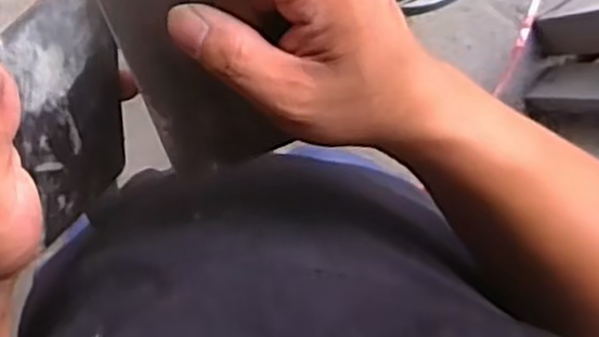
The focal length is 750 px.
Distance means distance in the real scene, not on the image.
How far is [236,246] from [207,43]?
0.101 meters

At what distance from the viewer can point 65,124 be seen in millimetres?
336

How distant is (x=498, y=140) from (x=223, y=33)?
0.129m

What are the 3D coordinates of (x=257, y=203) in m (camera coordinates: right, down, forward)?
(-0.023, 0.018, 0.398)

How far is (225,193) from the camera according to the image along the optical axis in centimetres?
40.4

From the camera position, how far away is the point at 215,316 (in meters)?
0.325

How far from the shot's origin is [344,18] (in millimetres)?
289

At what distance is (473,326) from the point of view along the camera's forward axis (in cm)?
30.5

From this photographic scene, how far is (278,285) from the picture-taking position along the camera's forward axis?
1.075 ft

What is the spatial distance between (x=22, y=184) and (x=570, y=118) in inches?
46.38

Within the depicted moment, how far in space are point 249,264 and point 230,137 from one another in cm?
5.9

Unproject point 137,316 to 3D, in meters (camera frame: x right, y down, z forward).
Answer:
(-0.076, 0.069, 0.340)

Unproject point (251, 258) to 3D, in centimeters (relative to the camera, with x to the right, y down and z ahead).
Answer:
(-2.3, 4.1, 34.3)

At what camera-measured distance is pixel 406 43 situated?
0.318 meters

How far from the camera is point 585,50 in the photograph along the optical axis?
4.527ft

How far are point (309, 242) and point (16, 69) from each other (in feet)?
0.510

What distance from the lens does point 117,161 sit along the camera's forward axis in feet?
1.309

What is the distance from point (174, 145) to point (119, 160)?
7.0cm
